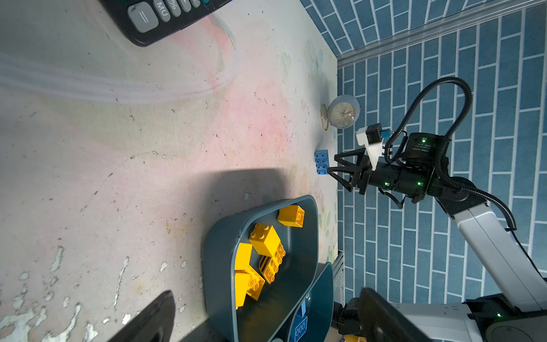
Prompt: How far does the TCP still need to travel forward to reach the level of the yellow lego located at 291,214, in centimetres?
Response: Something like 23.6 cm.

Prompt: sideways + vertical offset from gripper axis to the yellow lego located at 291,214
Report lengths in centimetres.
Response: Go 4.9 cm to the right and 11.8 cm down.

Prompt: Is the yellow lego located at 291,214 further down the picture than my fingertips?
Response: No.

